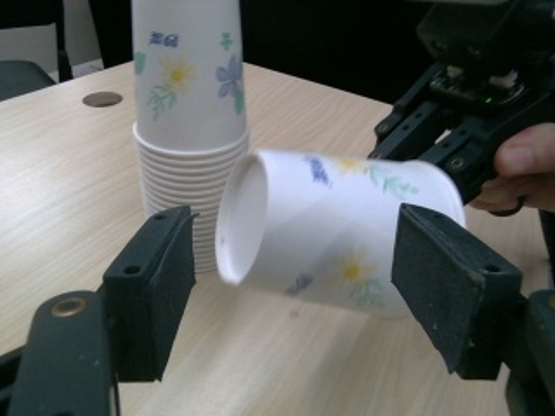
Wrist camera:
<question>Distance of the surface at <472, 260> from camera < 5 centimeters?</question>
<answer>No.</answer>
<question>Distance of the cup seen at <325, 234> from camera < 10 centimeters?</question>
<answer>No.</answer>
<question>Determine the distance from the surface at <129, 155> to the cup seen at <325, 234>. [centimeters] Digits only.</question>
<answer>29.8</answer>
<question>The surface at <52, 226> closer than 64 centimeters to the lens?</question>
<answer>Yes.</answer>
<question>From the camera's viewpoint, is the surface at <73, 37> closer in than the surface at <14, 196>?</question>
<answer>No.</answer>
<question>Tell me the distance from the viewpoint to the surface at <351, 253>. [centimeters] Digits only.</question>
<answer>15.1</answer>
